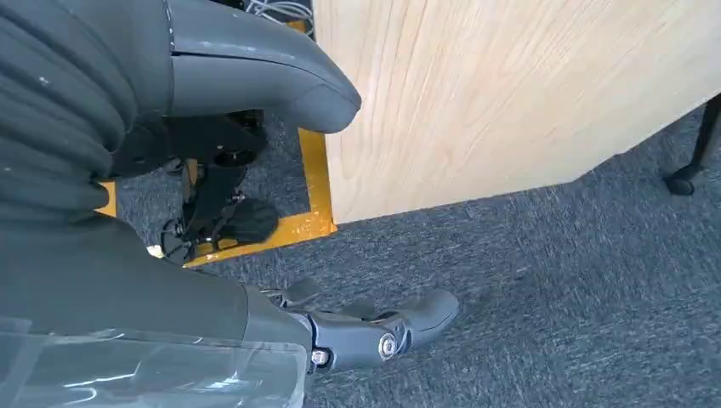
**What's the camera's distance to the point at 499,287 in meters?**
0.716 m

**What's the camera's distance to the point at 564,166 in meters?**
0.670 m

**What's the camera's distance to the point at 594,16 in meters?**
0.304 m

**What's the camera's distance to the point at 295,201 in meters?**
0.798 m

